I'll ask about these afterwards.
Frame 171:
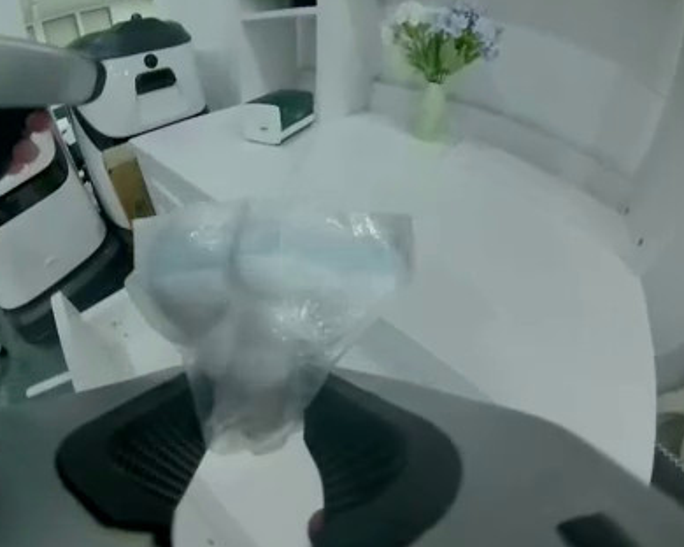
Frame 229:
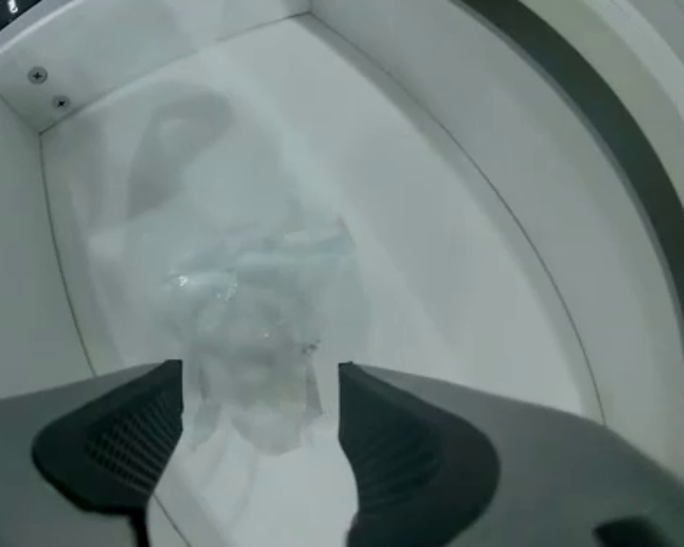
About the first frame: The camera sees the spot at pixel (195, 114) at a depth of 83.4 cm.
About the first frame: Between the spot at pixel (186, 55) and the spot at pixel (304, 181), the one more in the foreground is the spot at pixel (304, 181).
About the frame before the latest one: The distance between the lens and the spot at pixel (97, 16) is 226.1 cm.
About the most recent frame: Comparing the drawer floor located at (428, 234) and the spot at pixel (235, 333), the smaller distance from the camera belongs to the spot at pixel (235, 333).
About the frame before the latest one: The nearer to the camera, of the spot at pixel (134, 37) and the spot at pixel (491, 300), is the spot at pixel (491, 300).
